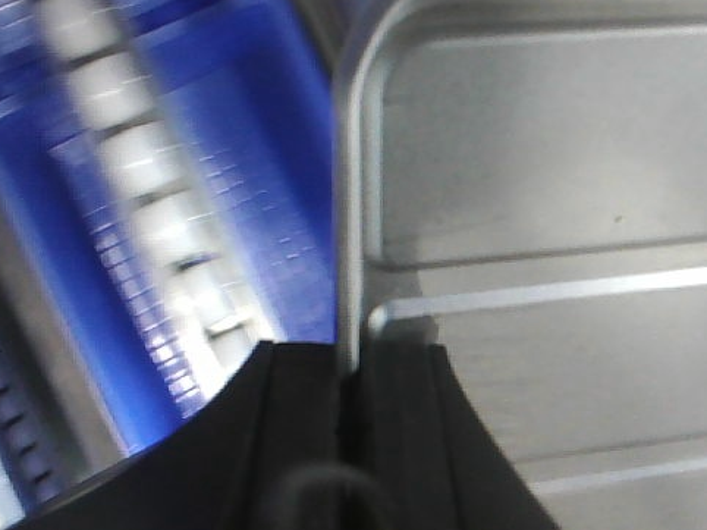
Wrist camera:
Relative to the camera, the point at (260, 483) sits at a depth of 8 cm.
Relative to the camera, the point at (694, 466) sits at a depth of 16 cm.
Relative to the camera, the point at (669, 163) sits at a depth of 14 cm.
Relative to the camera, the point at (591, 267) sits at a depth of 14 cm.
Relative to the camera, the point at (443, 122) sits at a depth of 13 cm.
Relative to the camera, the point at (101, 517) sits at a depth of 7 cm.
